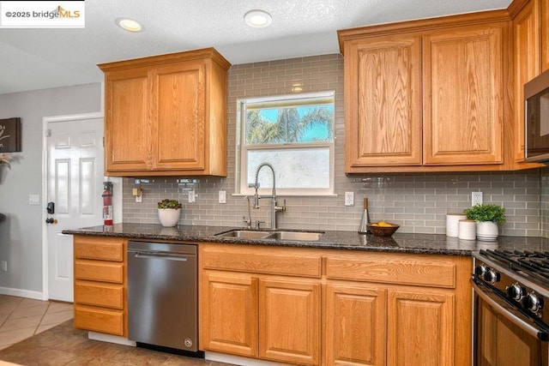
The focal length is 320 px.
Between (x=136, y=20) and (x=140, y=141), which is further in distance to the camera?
(x=140, y=141)

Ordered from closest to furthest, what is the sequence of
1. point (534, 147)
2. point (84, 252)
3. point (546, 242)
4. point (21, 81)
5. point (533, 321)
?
point (533, 321) → point (534, 147) → point (546, 242) → point (84, 252) → point (21, 81)

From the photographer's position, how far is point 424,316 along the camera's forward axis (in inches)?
73.5

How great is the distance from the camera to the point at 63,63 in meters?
2.96

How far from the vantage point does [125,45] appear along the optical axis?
2.61 meters

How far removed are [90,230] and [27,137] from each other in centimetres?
210

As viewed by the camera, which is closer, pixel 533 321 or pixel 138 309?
pixel 533 321

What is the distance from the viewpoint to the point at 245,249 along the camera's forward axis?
218cm

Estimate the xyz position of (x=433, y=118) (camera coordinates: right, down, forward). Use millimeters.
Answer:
(1076, -435, 2139)

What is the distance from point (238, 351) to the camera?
2203mm

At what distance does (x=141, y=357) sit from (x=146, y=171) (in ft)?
4.88

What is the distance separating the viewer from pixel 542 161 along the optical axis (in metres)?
1.53

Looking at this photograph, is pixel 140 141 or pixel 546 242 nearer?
pixel 546 242

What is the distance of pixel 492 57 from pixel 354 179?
1.23m

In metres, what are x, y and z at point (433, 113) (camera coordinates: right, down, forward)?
(1.08, -0.47, 2.14)

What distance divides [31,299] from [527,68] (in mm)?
5146

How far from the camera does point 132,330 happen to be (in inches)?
96.2

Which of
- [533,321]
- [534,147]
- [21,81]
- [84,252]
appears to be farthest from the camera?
[21,81]

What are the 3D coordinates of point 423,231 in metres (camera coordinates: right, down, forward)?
(1.16, 0.37, 2.46)

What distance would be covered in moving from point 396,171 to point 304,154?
879 mm

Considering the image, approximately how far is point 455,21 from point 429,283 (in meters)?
1.71

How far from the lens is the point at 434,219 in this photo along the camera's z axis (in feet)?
8.02

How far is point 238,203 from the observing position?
2.93 meters
